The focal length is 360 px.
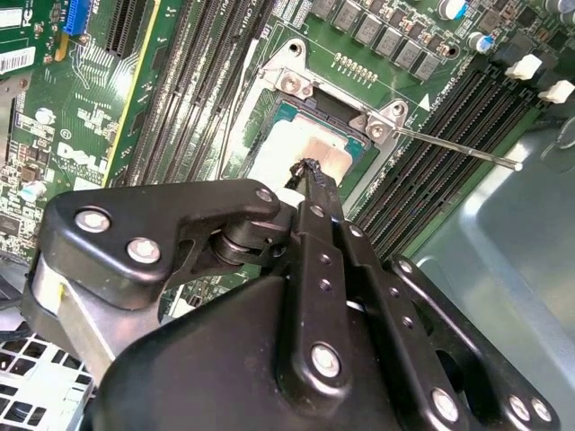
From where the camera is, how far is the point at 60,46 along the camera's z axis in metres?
0.145

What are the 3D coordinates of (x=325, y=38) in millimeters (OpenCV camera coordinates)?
(17, -75, 153)

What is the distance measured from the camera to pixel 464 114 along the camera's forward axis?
16.6 centimetres

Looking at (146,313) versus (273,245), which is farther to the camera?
(273,245)

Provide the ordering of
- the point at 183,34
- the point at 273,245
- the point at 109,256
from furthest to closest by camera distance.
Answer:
the point at 183,34, the point at 273,245, the point at 109,256

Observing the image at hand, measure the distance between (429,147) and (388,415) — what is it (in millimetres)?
142

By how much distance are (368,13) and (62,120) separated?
0.496 ft

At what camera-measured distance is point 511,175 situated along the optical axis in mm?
181

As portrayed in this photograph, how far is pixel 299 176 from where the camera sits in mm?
167

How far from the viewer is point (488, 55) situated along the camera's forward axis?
6.11 inches

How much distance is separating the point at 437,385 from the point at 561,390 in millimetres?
83

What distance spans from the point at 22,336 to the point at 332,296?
268 millimetres

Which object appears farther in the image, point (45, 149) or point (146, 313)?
point (45, 149)

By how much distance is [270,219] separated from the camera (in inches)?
4.53

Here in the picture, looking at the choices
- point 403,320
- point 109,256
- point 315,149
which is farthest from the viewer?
point 315,149

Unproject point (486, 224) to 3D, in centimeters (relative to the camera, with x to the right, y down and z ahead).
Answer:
(10.3, 0.6, 18.2)

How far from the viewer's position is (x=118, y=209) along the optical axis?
3.06 inches

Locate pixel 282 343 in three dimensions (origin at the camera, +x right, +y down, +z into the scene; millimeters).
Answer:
(-1, 25, 69)

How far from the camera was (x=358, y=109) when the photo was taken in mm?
162

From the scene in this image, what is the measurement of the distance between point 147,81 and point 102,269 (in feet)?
0.346

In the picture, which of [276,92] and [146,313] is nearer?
[146,313]

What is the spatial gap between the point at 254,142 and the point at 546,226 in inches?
5.40

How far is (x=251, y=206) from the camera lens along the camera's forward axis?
0.107m
